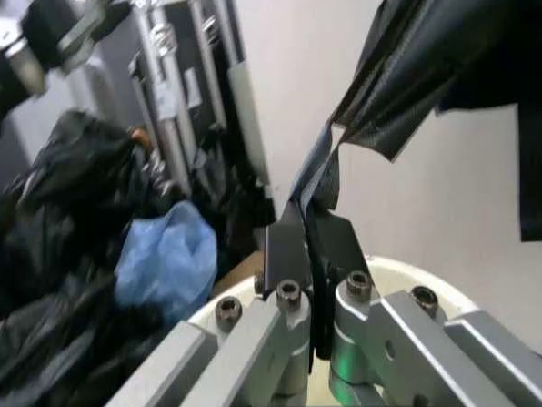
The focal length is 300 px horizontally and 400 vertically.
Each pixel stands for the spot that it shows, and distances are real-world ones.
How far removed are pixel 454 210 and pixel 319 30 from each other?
0.34 m

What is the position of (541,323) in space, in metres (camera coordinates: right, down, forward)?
(0.364, 0.121, 0.394)

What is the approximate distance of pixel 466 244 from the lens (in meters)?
0.45

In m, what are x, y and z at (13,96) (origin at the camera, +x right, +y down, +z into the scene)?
(-0.233, -0.072, 0.264)

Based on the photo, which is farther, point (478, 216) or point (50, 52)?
point (478, 216)

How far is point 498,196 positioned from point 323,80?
13.43 inches

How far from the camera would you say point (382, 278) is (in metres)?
0.26

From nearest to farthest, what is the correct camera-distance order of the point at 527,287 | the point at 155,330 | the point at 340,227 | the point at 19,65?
the point at 340,227 < the point at 19,65 < the point at 527,287 < the point at 155,330

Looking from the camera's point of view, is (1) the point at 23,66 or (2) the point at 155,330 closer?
(1) the point at 23,66

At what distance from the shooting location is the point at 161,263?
2.407ft

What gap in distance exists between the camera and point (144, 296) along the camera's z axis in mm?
737

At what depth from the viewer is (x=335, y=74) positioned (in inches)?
22.69

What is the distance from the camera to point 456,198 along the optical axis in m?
0.45

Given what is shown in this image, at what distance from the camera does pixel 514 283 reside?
0.41 meters

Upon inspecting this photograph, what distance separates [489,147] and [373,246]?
0.875 ft

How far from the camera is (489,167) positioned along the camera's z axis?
0.40m

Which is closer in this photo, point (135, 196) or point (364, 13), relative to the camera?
point (364, 13)

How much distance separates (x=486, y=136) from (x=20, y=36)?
520 millimetres

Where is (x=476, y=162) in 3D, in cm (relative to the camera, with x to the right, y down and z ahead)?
(28.5, -4.3, 41.0)

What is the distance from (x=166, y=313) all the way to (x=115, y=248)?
190 millimetres

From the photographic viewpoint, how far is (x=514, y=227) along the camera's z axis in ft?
1.29

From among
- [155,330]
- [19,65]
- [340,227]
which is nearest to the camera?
[340,227]

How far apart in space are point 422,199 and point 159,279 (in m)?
0.61
